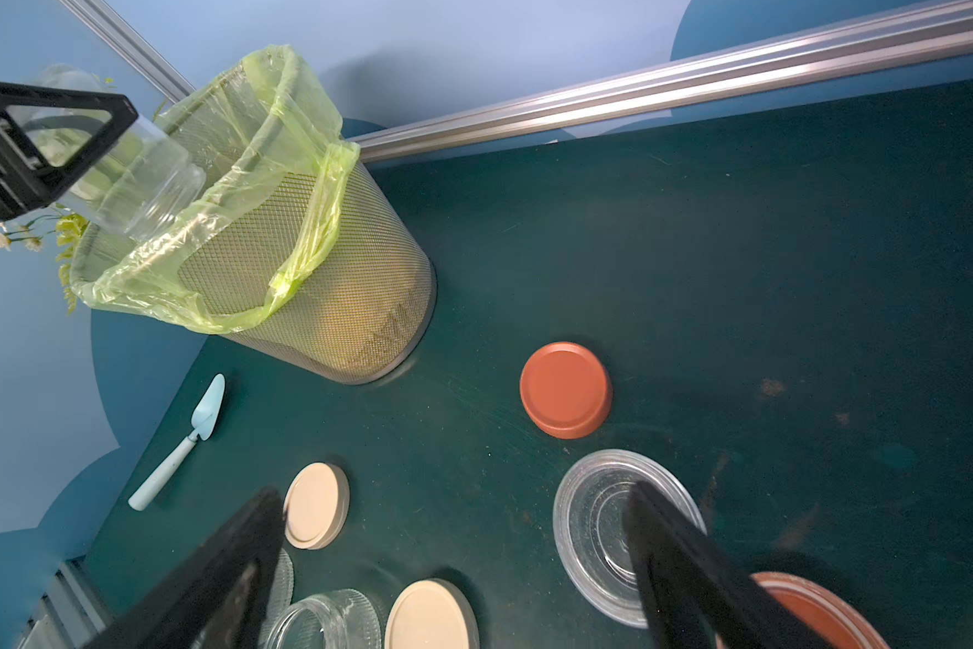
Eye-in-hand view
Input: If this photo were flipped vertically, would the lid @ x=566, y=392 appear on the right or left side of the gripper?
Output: right
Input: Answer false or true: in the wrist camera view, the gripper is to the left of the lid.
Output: true
